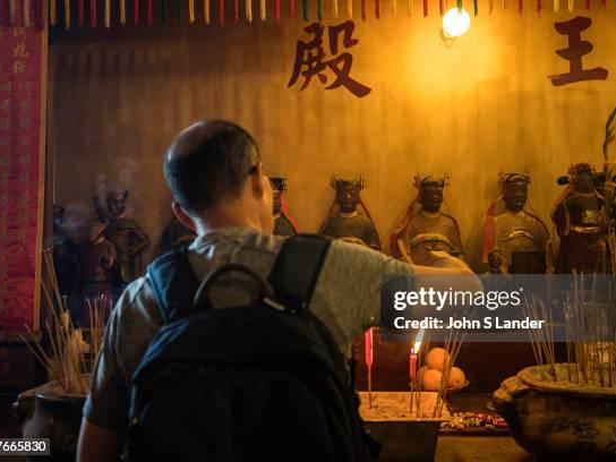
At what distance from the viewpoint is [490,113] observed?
5.78m

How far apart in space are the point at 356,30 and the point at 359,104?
0.64 metres

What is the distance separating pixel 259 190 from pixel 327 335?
32 centimetres

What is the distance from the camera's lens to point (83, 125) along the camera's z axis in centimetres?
585

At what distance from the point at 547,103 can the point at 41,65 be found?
3.98m

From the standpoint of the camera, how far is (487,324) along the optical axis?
14.8ft

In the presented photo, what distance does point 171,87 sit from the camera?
5835mm

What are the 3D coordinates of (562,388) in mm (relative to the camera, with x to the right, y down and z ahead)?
(806, 501, 2140)

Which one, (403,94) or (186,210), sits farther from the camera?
(403,94)

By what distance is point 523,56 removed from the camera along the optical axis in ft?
18.9

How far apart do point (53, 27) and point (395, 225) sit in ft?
10.9

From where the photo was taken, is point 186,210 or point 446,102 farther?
point 446,102

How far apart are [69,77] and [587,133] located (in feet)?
14.5

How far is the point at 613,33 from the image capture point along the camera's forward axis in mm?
5708

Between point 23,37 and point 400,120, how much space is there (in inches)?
118

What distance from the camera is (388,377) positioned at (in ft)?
12.9

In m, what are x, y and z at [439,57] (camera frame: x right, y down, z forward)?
(1.13, -1.49, 5.80)

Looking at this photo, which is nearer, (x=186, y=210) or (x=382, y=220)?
(x=186, y=210)

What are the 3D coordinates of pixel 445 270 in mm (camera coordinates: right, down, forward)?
(253, 72, 1242)

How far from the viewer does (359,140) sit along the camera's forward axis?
5.83 meters

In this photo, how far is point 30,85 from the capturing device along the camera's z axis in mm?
4261
